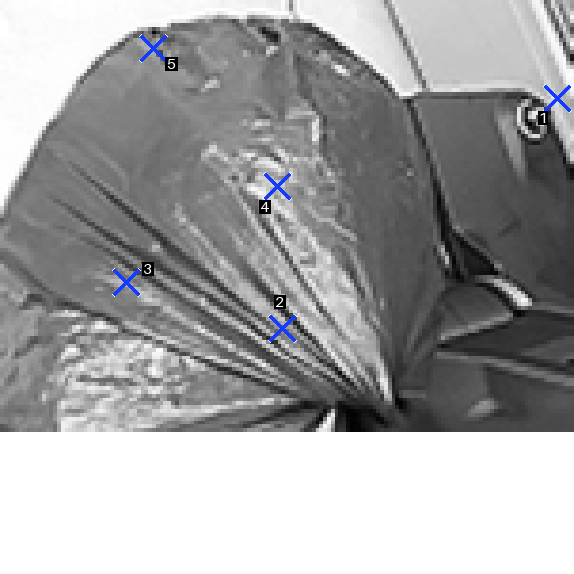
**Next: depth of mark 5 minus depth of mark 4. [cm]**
Something like 8.5 centimeters.

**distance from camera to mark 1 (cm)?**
About 77.3 centimeters.

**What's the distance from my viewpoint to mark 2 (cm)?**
Estimated at 12.9 centimeters.

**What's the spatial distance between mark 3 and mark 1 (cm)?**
Somewhere around 87.7 centimeters.

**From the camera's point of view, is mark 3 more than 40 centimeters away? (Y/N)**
N

